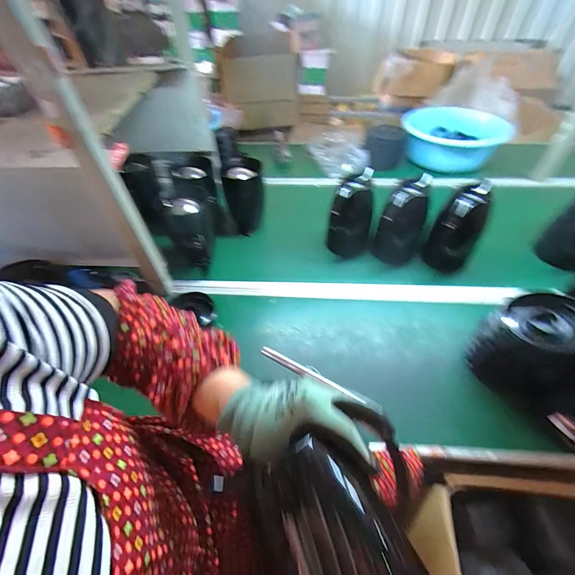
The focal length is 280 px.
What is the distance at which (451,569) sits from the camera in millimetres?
426

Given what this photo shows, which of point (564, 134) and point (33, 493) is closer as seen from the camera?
point (33, 493)

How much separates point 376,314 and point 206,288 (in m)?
0.431

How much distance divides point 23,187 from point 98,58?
94.6 centimetres

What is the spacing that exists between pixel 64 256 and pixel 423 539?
35.94 inches

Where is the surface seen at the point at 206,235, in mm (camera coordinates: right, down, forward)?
(-224, -143, 780)

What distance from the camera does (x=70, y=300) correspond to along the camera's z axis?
0.284 meters

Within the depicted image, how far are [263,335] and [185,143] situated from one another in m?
0.751

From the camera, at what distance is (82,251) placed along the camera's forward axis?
2.186ft

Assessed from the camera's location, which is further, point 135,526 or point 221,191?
point 221,191

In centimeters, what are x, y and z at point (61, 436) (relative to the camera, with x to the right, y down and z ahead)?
(-16.2, 10.6, 20.2)

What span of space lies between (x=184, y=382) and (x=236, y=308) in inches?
16.58

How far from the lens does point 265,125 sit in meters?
1.737

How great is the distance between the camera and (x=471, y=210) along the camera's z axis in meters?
0.633

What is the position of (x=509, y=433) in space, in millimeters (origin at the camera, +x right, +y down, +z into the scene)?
(389, 256, 496)

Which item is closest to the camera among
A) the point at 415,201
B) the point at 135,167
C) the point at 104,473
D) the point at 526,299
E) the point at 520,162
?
the point at 104,473

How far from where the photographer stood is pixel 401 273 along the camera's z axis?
0.761m

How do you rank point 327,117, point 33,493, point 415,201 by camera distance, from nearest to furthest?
point 33,493 < point 415,201 < point 327,117

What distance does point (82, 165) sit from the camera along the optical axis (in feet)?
1.629

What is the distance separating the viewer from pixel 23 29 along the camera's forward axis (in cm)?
34.6

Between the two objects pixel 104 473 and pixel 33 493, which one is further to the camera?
pixel 104 473

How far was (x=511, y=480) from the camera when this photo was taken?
475 millimetres

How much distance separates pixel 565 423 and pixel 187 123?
1.196 metres
